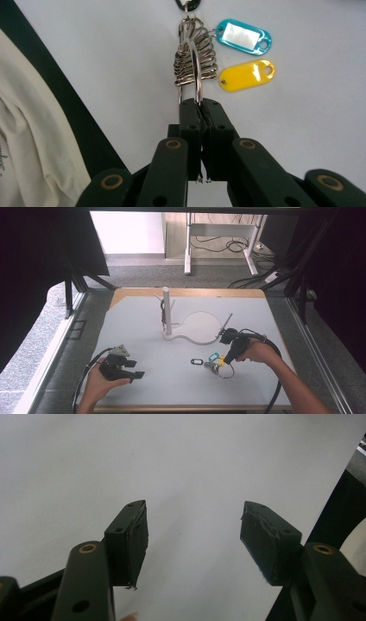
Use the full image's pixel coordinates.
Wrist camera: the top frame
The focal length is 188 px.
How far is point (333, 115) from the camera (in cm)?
16.1
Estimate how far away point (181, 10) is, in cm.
16.8
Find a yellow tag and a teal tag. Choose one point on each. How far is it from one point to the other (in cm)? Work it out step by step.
Yellow tag: at (246, 75), depth ≈ 16.5 cm
Teal tag: at (243, 36), depth ≈ 16.0 cm
Offset across the image ≈ 3.3 cm
Depth offset = 16.5 − 16.0 = 0.5 cm
Straight-line distance = √(offset across the image² + depth offset²) = √(3.3² + 0.5²) = 3.3 cm
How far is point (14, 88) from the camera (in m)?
0.283
